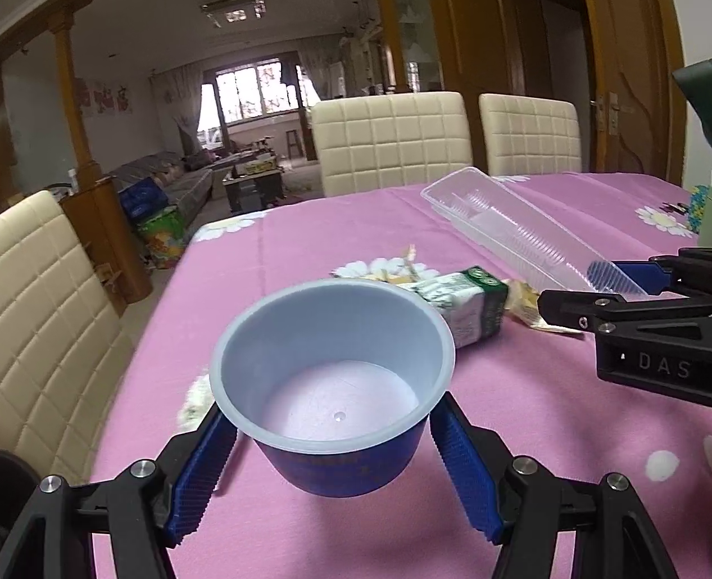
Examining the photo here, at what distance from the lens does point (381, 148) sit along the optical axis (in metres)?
0.790

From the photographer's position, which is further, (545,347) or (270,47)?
(270,47)

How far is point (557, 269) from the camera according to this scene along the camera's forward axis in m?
0.198

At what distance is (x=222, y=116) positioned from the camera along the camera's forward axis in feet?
16.089

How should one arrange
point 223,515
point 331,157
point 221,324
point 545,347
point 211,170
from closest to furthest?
point 223,515, point 545,347, point 221,324, point 331,157, point 211,170

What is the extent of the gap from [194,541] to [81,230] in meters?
2.364

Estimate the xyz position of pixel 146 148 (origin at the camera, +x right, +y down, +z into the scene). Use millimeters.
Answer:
(-2957, -2098, 4020)

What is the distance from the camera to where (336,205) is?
604 millimetres

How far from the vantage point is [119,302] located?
1923 mm

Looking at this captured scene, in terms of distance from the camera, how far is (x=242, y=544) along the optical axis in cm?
13.8

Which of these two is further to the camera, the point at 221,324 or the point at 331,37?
the point at 331,37

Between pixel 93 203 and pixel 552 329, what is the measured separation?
7.728 ft

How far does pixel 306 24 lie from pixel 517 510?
18.045 ft

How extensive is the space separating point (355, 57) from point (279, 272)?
5.078 metres

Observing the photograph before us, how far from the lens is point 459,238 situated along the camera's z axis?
42.7 cm

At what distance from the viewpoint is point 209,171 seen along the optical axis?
13.890ft

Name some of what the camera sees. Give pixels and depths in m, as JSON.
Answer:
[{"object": "blue cup", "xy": [334, 378], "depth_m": 0.148}, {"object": "pink tablecloth", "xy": [334, 574], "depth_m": 0.123}, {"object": "green-and-white carton", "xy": [469, 307], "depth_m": 0.230}]

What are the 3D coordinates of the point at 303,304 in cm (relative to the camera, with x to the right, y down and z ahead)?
(-2.2, 0.6, 14.2)
